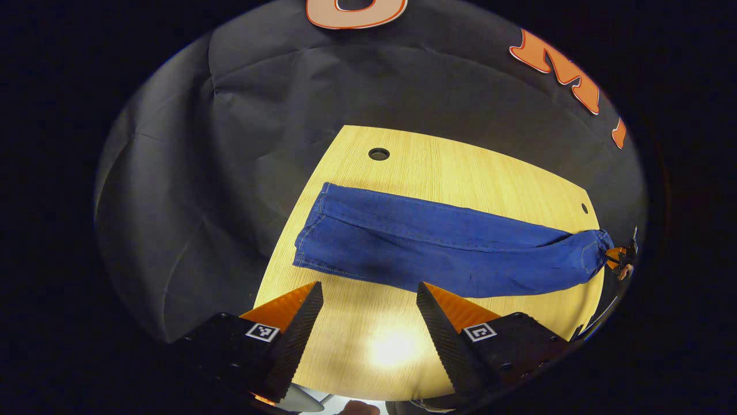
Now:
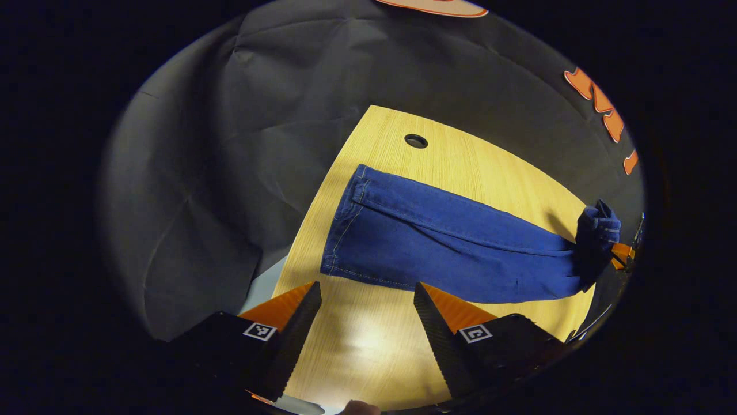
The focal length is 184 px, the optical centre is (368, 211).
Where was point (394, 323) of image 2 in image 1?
[346, 307]
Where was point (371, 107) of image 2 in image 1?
[343, 128]
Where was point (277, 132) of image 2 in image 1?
[269, 160]
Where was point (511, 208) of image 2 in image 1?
[474, 203]
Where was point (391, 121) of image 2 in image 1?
[359, 139]
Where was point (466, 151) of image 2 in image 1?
[430, 155]
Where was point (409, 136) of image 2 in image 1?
[373, 150]
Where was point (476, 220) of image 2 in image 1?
[426, 219]
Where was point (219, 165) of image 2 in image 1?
[226, 190]
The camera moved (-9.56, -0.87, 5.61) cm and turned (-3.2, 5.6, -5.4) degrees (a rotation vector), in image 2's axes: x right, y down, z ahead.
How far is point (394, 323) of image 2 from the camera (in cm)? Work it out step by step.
Match in image 1: (346, 307)
Lens distortion: too large to triangulate
Depth by eye ≈ 17.0 cm
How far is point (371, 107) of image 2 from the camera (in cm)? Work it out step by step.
Match in image 1: (343, 128)
Lens distortion: too large to triangulate
Depth by eye ≈ 40.4 cm
